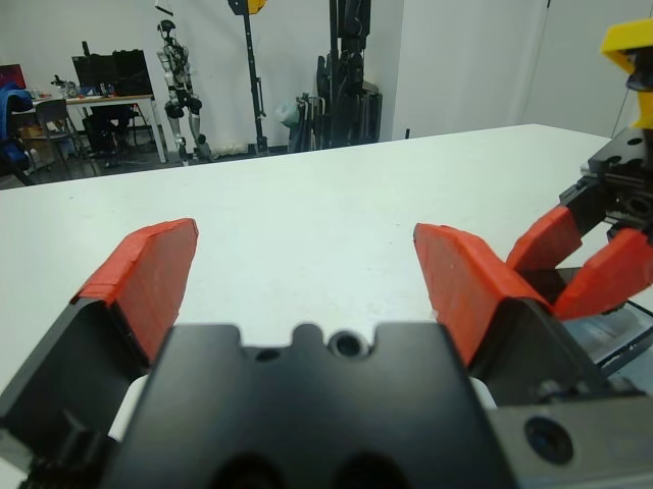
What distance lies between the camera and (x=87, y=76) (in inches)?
97.32

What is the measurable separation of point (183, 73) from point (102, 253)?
2308 mm

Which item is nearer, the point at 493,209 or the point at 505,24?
the point at 493,209

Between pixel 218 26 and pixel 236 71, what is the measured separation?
0.319 m

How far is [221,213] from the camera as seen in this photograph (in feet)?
1.212

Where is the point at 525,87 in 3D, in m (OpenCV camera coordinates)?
(1.203, -0.931, 1.667)

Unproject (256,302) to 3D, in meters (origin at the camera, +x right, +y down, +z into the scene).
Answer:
(-0.038, 0.034, 0.229)

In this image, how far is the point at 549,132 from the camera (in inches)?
29.08

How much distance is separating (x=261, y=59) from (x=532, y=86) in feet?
6.406

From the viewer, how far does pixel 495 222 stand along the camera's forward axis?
0.332 m

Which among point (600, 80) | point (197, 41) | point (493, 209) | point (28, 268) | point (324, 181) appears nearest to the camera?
point (28, 268)

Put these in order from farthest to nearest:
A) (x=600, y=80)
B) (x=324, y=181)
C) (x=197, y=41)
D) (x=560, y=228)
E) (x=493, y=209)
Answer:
(x=197, y=41) > (x=600, y=80) > (x=324, y=181) > (x=493, y=209) > (x=560, y=228)

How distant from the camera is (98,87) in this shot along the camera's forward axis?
2.520 meters

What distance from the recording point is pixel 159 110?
258.0 centimetres

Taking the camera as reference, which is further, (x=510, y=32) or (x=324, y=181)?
(x=510, y=32)

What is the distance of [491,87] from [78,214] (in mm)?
2000

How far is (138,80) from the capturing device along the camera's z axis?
254.6 centimetres

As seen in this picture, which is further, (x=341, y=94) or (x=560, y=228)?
(x=341, y=94)

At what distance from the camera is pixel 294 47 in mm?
2521

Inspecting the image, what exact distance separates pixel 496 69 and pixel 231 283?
6.553ft

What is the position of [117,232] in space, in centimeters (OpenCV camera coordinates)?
(-20.4, -2.5, 33.2)

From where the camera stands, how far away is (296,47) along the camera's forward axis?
252.3 centimetres

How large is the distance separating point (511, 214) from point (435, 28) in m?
1.608
